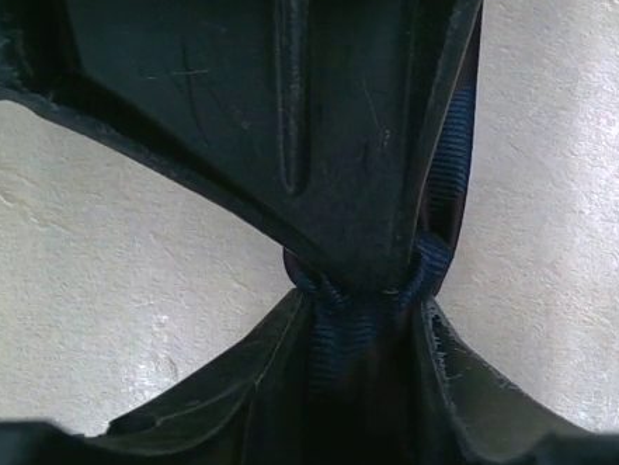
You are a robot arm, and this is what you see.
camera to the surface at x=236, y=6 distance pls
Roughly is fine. 8 cm
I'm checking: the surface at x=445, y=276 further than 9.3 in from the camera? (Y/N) N
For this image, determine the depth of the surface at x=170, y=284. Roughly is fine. 16 cm
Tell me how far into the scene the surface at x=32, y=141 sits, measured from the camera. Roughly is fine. 17 cm
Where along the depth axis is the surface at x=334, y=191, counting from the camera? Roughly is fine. 10 cm
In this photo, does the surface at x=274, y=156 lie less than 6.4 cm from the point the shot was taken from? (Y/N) N
